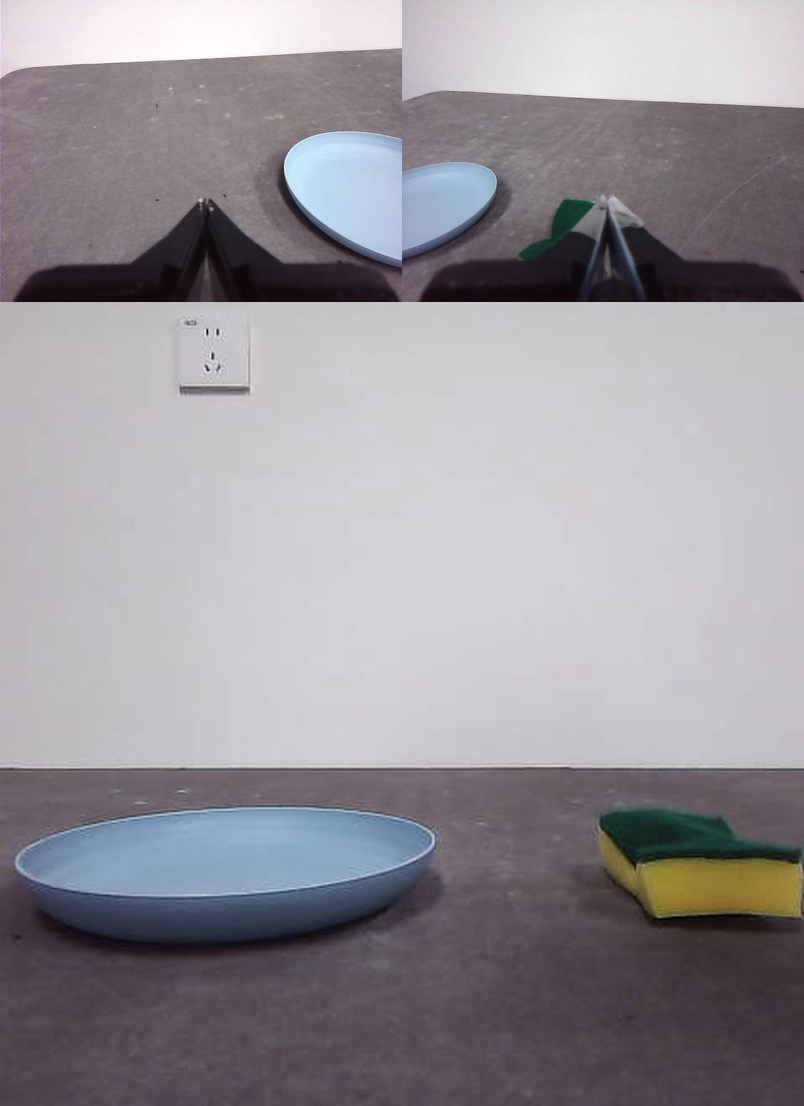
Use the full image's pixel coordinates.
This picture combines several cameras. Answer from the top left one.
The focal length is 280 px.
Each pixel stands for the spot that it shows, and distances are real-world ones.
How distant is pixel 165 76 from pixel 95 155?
0.324 meters

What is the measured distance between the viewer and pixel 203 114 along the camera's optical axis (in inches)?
19.11

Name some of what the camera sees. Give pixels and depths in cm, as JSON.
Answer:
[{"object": "plate", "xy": [348, 189], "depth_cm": 31.7}]

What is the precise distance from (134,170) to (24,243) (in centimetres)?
13.4

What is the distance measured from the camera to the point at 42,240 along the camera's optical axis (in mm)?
264

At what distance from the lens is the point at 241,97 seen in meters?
0.547

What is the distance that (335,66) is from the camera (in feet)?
2.301

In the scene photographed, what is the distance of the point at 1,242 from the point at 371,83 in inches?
26.49

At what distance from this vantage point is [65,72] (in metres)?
0.674

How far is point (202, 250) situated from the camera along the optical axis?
0.110 m

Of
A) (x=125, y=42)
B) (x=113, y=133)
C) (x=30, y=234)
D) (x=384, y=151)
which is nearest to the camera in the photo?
(x=30, y=234)

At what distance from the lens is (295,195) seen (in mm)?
279

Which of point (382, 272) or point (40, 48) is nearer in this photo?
point (382, 272)

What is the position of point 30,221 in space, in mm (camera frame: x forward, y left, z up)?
(284, 173, -69)

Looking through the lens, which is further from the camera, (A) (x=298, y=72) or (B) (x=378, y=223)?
(A) (x=298, y=72)

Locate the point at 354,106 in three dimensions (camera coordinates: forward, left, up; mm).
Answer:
(511, -264, 80)

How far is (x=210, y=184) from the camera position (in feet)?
1.086

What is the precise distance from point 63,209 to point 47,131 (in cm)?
18.8
